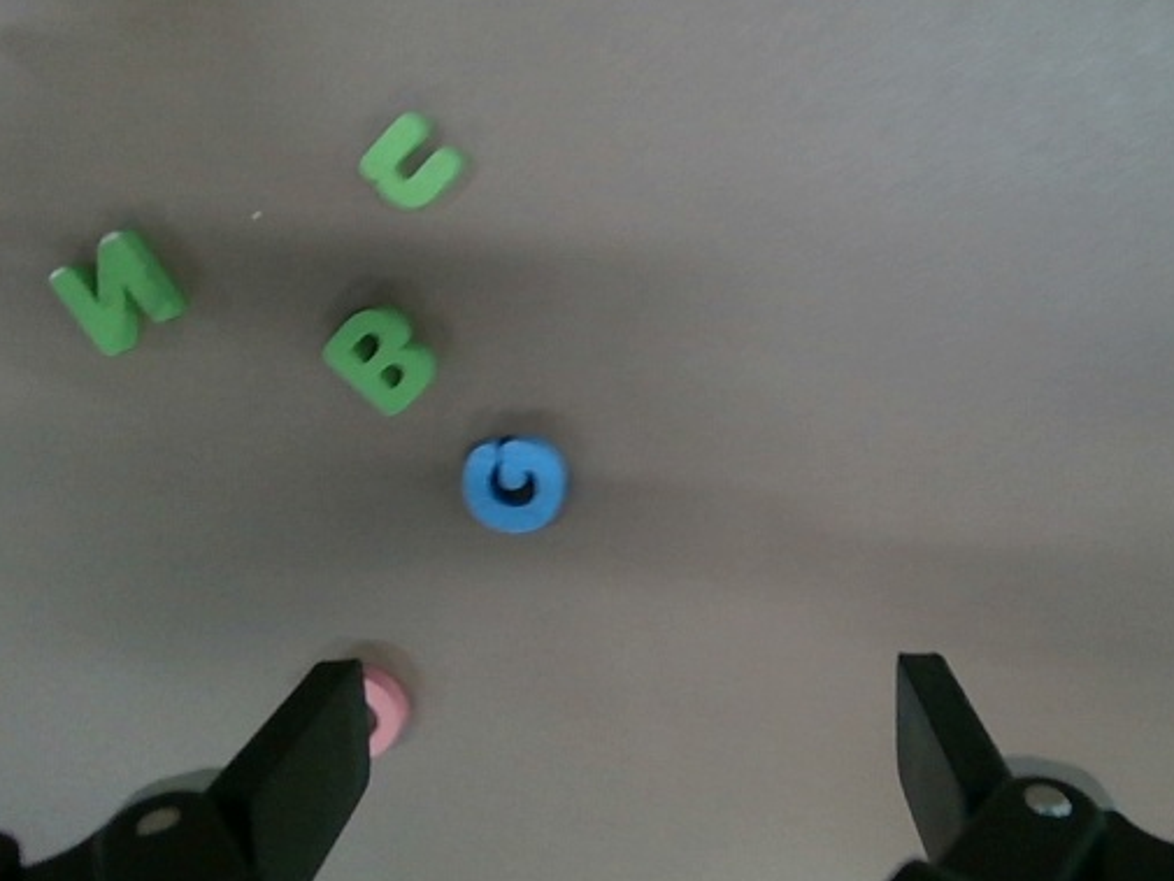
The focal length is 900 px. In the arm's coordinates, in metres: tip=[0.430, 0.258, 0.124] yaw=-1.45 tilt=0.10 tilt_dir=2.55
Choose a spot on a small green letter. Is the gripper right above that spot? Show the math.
Small green letter: pixel (131, 284)
Going straight down, the gripper lands at: (678, 455)
Error right in the image ≈ -0.169 m
Error up in the image ≈ 0.058 m
Image right, in the arm's axes = (cos(yaw), sin(yaw)) = (cos(-1.45), sin(-1.45)) = (0.121, -0.993)
Image up, in the arm's axes = (-sin(yaw), cos(yaw)) = (0.993, 0.121)
Move = error right × image right + error up × image up = -0.169 × (0.121, -0.993) + 0.058 × (0.993, 0.121) = (0.037, 0.175) m
Target = tip + move = (0.430, 0.258) + (0.037, 0.175) = (0.467, 0.433) m
Length of the move = √(0.037² + 0.175²) = 0.179 m
Lined up (within 0.02 m)? 0.179 ≥ 0.02, so no
